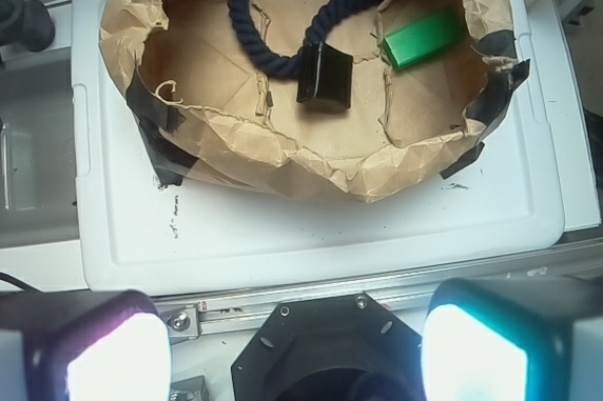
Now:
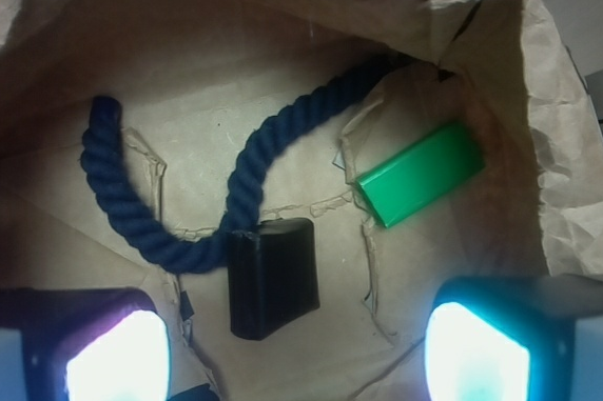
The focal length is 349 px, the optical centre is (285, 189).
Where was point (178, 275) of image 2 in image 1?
[268, 77]
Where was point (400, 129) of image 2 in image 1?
[415, 16]
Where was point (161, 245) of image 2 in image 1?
[263, 56]
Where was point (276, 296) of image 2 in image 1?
[326, 81]
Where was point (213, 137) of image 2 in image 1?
[300, 8]
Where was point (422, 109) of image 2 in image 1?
[430, 4]
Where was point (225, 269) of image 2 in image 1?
[295, 83]
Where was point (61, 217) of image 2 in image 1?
[206, 40]
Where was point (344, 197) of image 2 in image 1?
[374, 53]
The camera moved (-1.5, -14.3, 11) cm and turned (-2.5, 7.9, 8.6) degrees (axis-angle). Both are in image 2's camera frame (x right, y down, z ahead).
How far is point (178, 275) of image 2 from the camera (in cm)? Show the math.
Same point in image 1: (268, 77)
Lens distortion: small
Corrected for the turn = (268, 77) rotated by (2.5, -7.9, -8.6) degrees = (200, 65)
Shift in y = 65 − 275 = -210 px
Pixels from centre = 65 − 189 = -124 px
Depth = (focal length × move down − pixels from centre × move ahead) / shift = (349 × (-14.3) − (-124) × 11) / (-210) = (-4990.7 − (-1364)) / (-210) = -3626.7 / (-210) = 17.3 cm
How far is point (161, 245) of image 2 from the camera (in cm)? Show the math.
Same point in image 1: (263, 56)
Lens distortion: small
Corrected for the turn = (263, 56) rotated by (2.5, -7.9, -8.6) degrees = (191, 44)
Shift in y = 44 − 245 = -201 px
Pixels from centre = 44 − 189 = -145 px
Depth = (focal length × move down − pixels from centre × move ahead) / shift = (349 × (-14.3) − (-145) × 11) / (-201) = (-4990.7 − (-1595)) / (-201) = -3395.7 / (-201) = 16.9 cm
